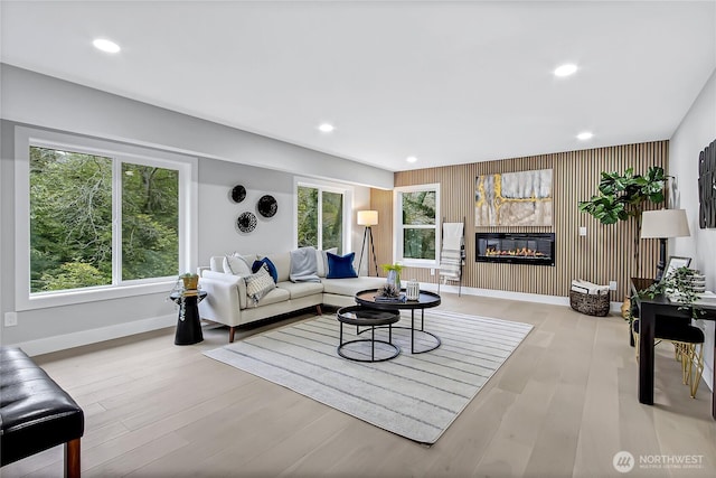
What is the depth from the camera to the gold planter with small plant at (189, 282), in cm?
384.4
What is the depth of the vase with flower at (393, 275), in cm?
392.4
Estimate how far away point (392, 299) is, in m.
3.686
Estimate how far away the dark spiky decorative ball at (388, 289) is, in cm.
379.5
